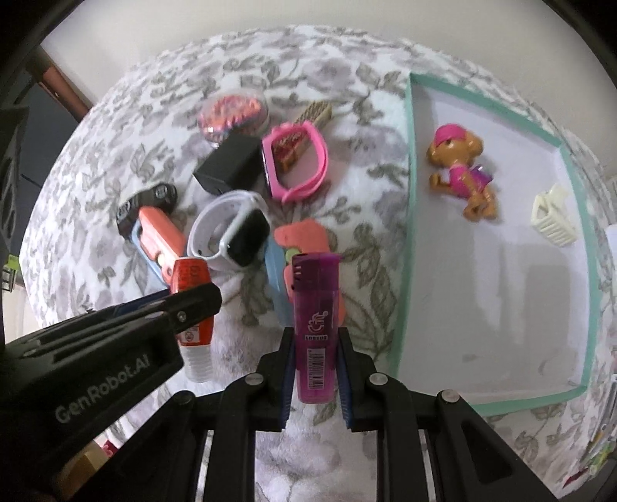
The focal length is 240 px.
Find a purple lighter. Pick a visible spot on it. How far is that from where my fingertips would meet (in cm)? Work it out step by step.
Where the fingertips would meet: at (314, 337), depth ≈ 12.9 cm
Purple lighter: at (316, 270), depth ≈ 9.4 cm
Ahead = object depth - fingertip depth = 9.4 - 12.9 = -3.5 cm
Right of the fingertips ≈ 0.0 cm
Down from the fingertips ≈ -3.7 cm
Straight-line distance = sqrt(ahead^2 + right^2 + down^2) = sqrt((-3.5)^2 + 0.0^2 + (-3.7)^2) = 5.1 cm
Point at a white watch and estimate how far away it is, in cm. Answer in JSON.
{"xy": [247, 232], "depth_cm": 14.3}
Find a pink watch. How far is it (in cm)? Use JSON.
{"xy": [309, 187], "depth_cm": 16.2}
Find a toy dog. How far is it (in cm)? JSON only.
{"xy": [455, 147], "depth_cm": 13.5}
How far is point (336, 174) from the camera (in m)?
0.175
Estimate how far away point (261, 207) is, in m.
0.151
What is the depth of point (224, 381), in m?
0.150
